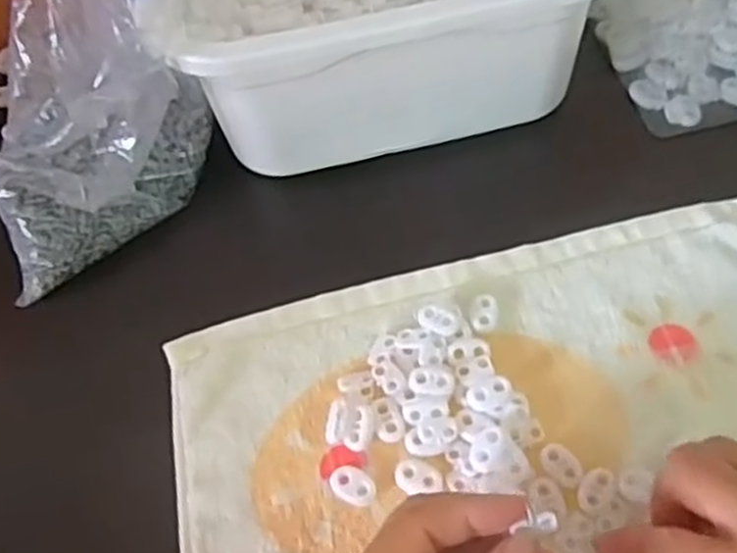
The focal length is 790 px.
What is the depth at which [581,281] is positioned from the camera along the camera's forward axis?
41.8 cm

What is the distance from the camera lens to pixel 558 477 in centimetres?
36.1

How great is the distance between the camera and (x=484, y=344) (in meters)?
0.398

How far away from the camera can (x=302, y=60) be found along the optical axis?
1.269ft

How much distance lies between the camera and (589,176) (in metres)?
0.508

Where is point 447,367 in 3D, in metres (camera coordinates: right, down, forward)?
(0.040, 0.045, 0.392)

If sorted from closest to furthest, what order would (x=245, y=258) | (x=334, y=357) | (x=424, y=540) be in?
1. (x=424, y=540)
2. (x=334, y=357)
3. (x=245, y=258)

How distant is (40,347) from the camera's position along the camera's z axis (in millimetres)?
517

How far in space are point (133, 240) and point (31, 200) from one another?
5.8 centimetres

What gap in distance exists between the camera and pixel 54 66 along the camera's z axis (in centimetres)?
42.5

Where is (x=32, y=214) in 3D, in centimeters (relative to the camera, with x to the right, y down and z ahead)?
(-18.5, -3.5, 44.2)

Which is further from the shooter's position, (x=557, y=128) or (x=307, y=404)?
(x=557, y=128)

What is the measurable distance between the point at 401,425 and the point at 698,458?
0.135m

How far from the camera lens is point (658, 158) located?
487 millimetres

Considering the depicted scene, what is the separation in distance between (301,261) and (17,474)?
21.8 cm

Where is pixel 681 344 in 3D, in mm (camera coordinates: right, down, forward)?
(159, 34, 394)

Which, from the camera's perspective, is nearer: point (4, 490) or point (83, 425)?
point (4, 490)

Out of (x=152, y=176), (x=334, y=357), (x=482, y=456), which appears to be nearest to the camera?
(x=482, y=456)

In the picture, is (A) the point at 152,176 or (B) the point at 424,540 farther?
(A) the point at 152,176

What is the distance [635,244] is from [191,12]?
27.3 cm

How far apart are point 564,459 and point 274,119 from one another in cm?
23.1

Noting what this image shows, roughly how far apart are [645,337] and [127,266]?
1.007 feet

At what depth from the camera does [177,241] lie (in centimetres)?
49.5
